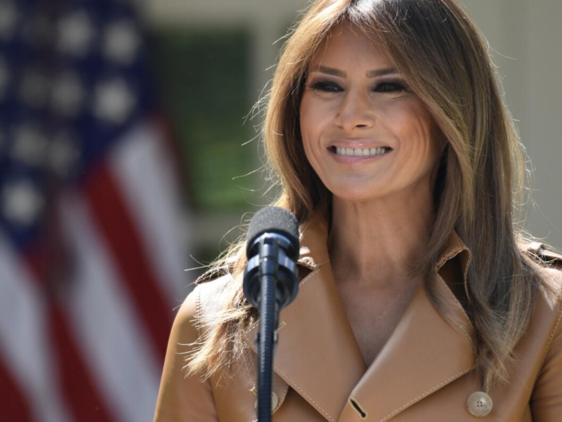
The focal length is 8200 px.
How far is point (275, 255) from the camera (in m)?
6.573
